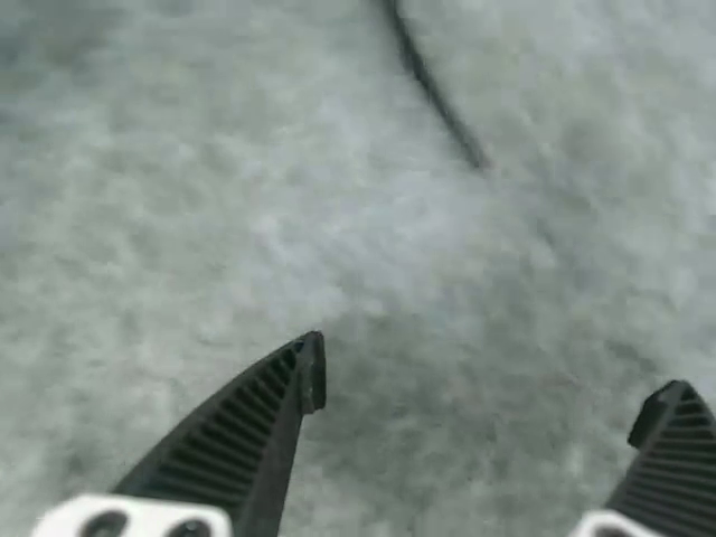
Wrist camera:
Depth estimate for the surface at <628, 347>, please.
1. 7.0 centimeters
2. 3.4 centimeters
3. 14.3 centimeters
3
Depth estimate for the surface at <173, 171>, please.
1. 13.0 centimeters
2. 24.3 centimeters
1
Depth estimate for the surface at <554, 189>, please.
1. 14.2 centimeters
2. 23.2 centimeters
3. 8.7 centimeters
1
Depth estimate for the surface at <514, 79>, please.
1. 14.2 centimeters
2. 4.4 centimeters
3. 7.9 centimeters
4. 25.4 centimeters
1
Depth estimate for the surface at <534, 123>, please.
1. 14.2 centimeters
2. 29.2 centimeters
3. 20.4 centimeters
1
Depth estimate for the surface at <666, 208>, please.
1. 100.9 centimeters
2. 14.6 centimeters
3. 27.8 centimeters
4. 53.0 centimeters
2
